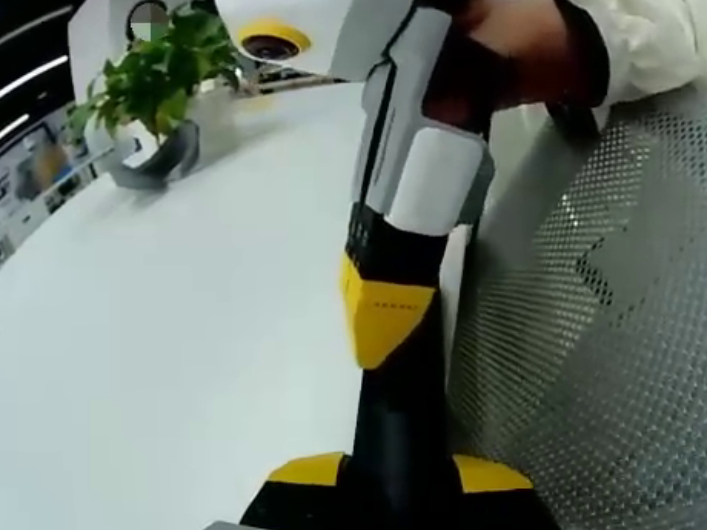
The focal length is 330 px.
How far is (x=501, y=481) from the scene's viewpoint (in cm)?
7.2

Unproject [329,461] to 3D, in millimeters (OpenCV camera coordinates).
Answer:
(-10, 62, 90)

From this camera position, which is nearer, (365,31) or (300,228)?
(365,31)

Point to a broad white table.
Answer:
(125, 360)

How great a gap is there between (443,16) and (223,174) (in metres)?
0.434

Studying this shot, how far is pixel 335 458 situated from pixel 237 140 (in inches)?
25.23

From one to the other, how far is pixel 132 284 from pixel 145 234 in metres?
0.109

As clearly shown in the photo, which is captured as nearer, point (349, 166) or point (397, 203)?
point (397, 203)

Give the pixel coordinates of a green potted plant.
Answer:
[156,76]

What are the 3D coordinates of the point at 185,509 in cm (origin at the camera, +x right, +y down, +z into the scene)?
(-8.6, 11.0, 10.6)

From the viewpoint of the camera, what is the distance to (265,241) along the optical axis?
0.271 metres

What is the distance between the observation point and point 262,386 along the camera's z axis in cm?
15.9

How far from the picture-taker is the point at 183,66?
0.419 meters

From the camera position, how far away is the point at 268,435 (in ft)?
0.447

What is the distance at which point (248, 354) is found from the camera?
177 millimetres

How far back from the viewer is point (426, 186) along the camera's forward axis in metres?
0.088

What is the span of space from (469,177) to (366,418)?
0.304 feet

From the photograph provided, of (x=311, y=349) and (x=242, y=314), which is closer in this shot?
(x=311, y=349)

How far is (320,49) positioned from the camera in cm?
11.1
